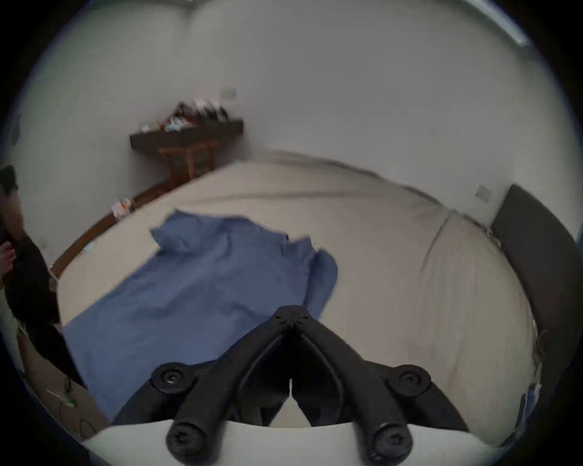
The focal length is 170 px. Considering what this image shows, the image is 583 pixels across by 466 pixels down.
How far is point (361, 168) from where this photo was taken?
1.085 m

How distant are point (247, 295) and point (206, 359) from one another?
0.135 meters

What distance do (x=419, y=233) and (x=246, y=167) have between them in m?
0.828

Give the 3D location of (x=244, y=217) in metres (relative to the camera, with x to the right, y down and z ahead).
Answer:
(-0.130, -0.045, 0.468)

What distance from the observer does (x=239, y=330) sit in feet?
0.784

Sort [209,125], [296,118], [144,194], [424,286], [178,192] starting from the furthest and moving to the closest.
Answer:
[144,194] > [296,118] > [209,125] > [178,192] > [424,286]

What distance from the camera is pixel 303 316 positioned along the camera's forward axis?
0.306 ft

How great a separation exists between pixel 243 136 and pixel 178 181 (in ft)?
2.057

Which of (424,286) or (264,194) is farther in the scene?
(264,194)

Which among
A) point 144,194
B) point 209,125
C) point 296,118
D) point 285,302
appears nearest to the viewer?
point 285,302

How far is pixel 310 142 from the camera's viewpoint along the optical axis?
3.642 feet

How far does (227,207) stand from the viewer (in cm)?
50.8

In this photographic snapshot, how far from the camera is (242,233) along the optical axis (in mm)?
416

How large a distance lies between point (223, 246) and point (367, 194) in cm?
65.3

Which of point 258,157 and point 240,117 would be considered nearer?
point 258,157

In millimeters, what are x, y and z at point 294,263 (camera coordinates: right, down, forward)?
(5, 62, 357)

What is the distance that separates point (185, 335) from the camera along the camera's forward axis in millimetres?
211

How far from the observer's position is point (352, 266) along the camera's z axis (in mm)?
380

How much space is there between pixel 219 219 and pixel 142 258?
0.229m

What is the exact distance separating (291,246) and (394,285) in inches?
10.26

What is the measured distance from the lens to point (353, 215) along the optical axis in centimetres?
56.6

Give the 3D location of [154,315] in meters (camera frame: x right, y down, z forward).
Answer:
(-0.243, 0.146, 0.219)

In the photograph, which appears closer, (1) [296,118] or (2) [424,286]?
(2) [424,286]
